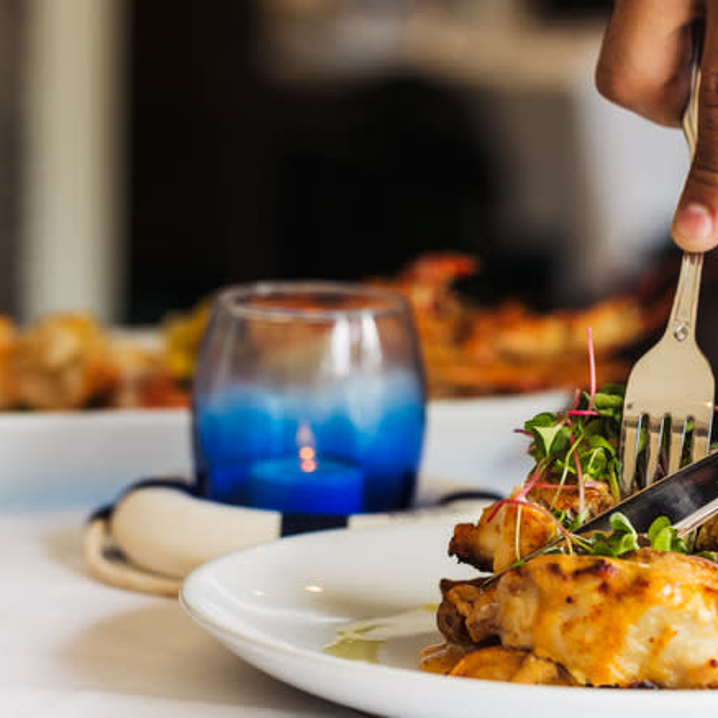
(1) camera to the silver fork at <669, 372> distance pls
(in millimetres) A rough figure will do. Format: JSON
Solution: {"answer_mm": 632}
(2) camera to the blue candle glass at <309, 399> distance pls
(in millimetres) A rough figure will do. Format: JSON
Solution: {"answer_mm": 785}
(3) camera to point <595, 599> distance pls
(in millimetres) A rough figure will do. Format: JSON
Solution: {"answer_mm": 550}
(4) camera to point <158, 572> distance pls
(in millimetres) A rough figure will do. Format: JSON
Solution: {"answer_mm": 742}
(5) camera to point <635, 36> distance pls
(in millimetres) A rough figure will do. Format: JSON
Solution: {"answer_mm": 741}
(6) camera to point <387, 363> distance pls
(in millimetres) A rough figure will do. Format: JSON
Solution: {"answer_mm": 801}
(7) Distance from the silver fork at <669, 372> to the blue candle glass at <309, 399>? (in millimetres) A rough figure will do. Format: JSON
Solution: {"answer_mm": 202}
